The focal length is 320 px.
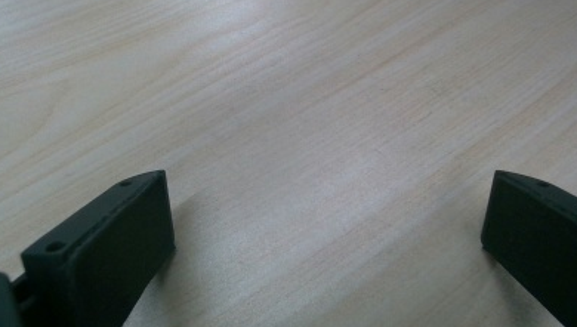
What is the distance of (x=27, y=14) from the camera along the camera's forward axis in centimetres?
15.8

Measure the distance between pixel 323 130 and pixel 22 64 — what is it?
13.8 centimetres

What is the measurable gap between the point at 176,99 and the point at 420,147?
10.1 centimetres

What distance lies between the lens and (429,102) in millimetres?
132

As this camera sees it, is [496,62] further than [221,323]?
Yes

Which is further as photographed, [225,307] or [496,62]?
[496,62]

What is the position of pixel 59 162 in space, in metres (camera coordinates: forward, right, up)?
(0.123, -0.087, 0.001)

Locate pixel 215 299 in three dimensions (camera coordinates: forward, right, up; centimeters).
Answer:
(10.0, -2.3, -4.2)

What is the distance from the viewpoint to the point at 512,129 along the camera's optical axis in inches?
4.94

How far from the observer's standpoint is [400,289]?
3.93 inches

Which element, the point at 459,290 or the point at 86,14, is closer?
the point at 459,290

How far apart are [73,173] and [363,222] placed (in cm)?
10.8

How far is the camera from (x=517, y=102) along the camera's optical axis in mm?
131

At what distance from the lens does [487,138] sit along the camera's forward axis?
124 mm

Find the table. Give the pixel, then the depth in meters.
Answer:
[299,117], 0.130 meters

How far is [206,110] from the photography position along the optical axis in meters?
0.133

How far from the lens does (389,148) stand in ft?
0.403

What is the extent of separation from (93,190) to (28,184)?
23mm
